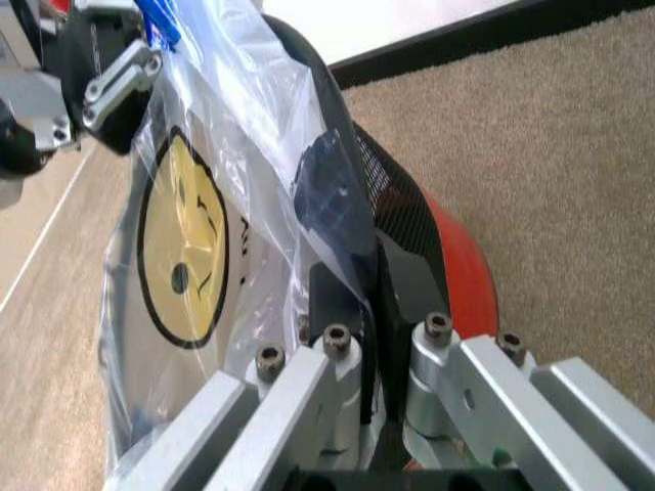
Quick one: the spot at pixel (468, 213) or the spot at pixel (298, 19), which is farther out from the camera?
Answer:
As for the spot at pixel (298, 19) and the spot at pixel (468, 213), the farther away is the spot at pixel (298, 19).
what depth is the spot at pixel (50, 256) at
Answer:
The camera is separated from the spot at pixel (50, 256) by 140.4 cm.
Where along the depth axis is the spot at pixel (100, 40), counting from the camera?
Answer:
The range from the camera to the spot at pixel (100, 40) is 20.7 cm.
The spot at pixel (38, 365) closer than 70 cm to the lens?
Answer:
No
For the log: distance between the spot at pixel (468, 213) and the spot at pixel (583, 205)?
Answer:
A straight line from the spot at pixel (468, 213) to the spot at pixel (583, 205) would be 12.2 cm long.
